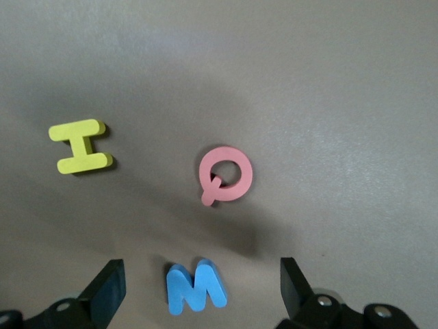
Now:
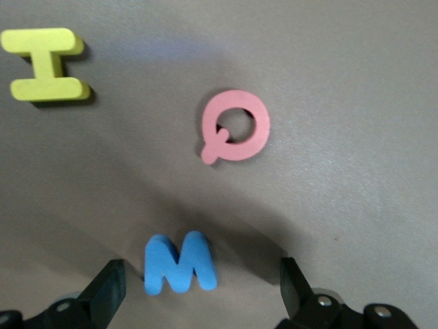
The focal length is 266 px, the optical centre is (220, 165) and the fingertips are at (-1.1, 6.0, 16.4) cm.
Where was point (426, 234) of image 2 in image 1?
[402, 243]
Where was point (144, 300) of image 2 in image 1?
[170, 320]
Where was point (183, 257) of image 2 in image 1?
[197, 281]
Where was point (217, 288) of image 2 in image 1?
[228, 305]
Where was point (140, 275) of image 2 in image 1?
[165, 300]
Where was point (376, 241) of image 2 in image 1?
[359, 253]
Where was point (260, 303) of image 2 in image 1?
[266, 315]
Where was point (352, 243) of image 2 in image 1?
[338, 257]
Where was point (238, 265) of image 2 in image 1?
[244, 284]
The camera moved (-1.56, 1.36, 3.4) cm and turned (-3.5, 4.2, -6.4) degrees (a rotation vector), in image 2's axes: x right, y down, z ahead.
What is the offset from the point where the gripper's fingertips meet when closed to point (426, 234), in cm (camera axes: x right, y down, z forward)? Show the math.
In image 1: (402, 243)
Lens distortion: small
With the camera's turn undone = (402, 243) rotated by (3.5, -4.2, 6.4) degrees = (364, 240)
Parallax in x = 364 - 426 = -62 px
Pixels from centre = 364 - 220 = 144 px
Depth = (focal length * move right - pixels from centre * move ahead) / parallax = (266 * (-1.56) - 144 * 3.4) / (-62) = (-414.96 - 489.6) / (-62) = -904.56 / (-62) = 14.6 cm
Right of the camera ~ 11.5 cm
Down from the camera ~ 3.8 cm
From the fingertips = (right, down, depth) - fingertips = (11.5, 3.8, 14.6) - (-1.1, 6.0, 16.4) = (12.6, -2.2, -1.8) cm
Is that point where the fingertips would close? no
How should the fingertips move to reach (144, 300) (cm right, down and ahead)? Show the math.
In image 1: (170, 320)
Lens distortion: small
With the camera's turn undone = (170, 320) rotated by (3.5, -4.2, 6.4) degrees = (136, 294)
Parallax in x = 136 - 144 = -8 px, too small to triangulate
Depth ~ 14.7 cm
Right of the camera = (x - centre x) * depth / focal length = (144 - 220) * 14.7 / 266 = -4.2 cm
Down from the camera = (y - centre y) * depth / focal length = (300 - 165) * 14.7 / 266 = 7.5 cm
From the fingertips = (right, down, depth) - fingertips = (-4.2, 7.5, 14.7) - (-1.1, 6.0, 16.4) = (-3.1, 1.5, -1.7) cm
Is that point where the fingertips would close? maybe
